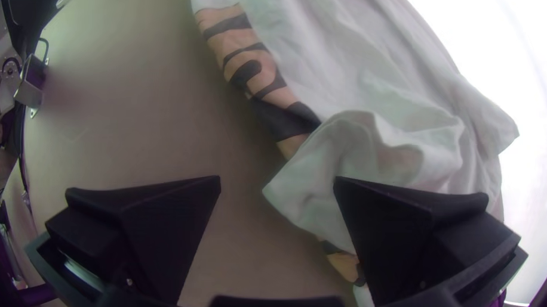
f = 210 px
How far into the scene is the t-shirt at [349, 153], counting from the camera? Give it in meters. 0.125 meters
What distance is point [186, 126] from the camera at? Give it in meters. 0.174 meters
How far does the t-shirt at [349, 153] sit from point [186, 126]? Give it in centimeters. 13.9 centimeters
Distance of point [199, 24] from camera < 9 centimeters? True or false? False
